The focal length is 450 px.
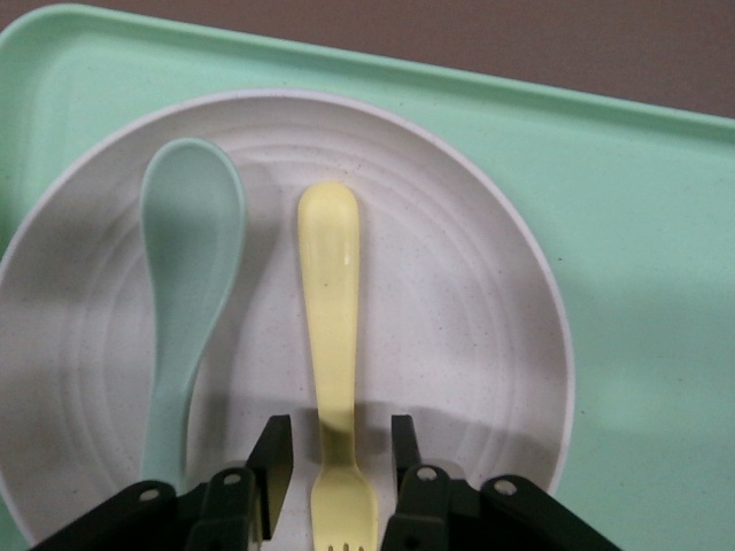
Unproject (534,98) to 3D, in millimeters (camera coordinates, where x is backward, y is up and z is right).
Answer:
(-159, 65, 59)

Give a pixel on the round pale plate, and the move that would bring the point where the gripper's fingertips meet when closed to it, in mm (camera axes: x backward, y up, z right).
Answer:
[459, 310], offset (-5, 47, 45)

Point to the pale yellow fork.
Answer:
(332, 299)

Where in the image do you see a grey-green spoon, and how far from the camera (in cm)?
[190, 254], 14.9 cm

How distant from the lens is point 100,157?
143 mm

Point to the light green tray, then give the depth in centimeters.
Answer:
(643, 230), 16.9 centimeters

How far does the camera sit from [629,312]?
171 millimetres

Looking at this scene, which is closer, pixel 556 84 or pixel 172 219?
pixel 172 219

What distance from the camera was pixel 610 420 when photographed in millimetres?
174

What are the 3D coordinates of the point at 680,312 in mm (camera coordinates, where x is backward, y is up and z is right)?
(-171, -14, 120)

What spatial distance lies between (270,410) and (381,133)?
4.34 inches

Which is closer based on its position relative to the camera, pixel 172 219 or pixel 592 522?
pixel 172 219

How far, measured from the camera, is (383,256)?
0.168 m

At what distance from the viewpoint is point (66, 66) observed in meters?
0.167

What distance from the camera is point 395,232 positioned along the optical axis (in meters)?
0.167

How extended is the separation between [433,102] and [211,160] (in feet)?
0.274

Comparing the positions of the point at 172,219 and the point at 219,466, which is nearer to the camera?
the point at 172,219

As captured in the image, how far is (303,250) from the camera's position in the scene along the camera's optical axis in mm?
159

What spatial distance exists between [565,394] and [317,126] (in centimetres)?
12.2

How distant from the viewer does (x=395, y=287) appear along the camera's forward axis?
0.169 metres

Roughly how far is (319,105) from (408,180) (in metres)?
0.041
